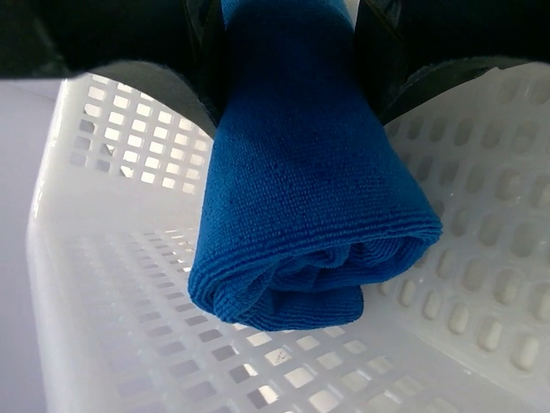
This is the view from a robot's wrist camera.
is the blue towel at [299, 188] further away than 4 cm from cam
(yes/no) yes
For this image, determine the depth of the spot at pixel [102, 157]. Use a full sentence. From the lens, the spot at pixel [102, 157] is about 20.7 cm away.
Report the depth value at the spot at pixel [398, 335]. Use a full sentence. Measured from the camera, the spot at pixel [398, 335] is 12.4 cm away.
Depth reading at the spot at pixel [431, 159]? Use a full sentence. The distance from the camera to the spot at pixel [431, 159] is 12.8 cm.
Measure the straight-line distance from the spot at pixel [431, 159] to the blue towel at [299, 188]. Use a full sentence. The 3D distance between the spot at pixel [431, 159] and the blue towel at [299, 188] comes to 7.7 cm.
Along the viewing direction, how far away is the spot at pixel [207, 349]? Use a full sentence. The camera is separated from the spot at pixel [207, 349] by 12.3 cm.
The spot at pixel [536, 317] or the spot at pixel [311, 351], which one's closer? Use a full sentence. Checking the spot at pixel [311, 351] against the spot at pixel [536, 317], the one with less depth is the spot at pixel [536, 317].
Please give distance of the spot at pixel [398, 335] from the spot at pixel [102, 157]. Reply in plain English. Straight-line distance, the spot at pixel [398, 335] to the spot at pixel [102, 157]: 18.9 cm.
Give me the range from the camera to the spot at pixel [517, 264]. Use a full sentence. In camera coordinates, the spot at pixel [517, 264] has a depth of 10.2 cm.
